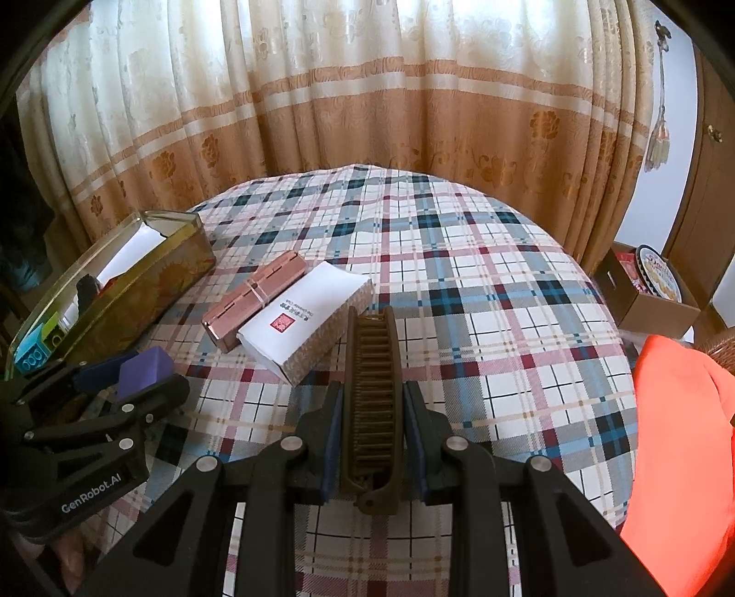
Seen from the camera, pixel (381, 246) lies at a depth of 234 mm.
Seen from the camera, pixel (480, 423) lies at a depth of 121 mm.
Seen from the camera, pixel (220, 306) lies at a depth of 142 mm.
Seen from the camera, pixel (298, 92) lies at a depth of 410 mm.
